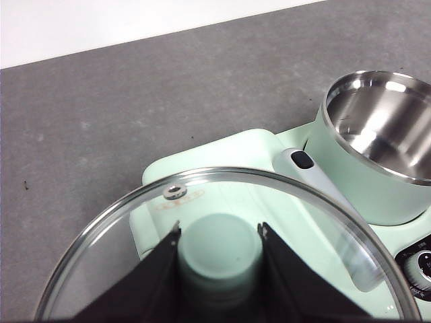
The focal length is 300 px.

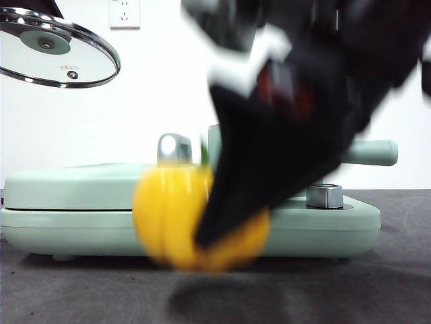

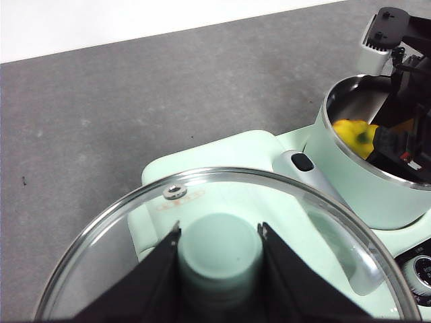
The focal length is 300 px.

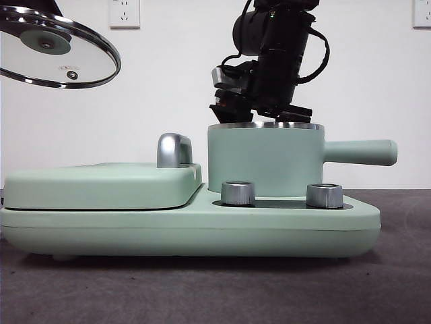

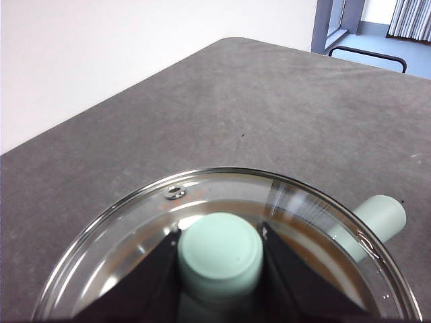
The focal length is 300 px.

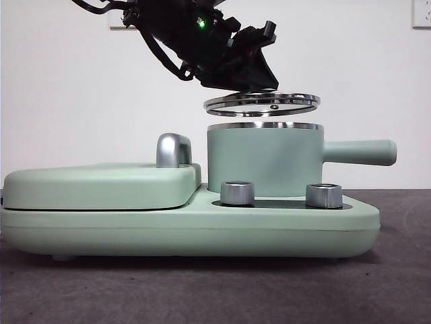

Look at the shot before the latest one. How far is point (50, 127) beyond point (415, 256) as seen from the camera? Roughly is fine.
20 centimeters
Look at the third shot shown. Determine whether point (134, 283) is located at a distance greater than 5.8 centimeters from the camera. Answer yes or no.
yes
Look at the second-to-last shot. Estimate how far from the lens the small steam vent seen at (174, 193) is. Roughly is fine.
17 centimeters
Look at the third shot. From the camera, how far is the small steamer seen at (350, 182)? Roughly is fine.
30 centimeters
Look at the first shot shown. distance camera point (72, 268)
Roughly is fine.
14 centimeters
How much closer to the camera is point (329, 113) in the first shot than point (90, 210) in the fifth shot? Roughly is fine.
5 centimeters
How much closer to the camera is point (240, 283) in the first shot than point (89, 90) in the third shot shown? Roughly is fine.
42 centimeters
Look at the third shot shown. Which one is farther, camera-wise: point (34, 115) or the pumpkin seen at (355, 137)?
point (34, 115)
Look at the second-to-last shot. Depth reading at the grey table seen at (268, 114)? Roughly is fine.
56 centimeters
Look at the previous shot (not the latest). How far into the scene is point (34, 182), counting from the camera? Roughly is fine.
44 centimeters
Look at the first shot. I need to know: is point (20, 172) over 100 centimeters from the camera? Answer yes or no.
no
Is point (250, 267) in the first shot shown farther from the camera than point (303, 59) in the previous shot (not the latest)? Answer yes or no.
no
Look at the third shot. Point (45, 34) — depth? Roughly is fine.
53 centimeters
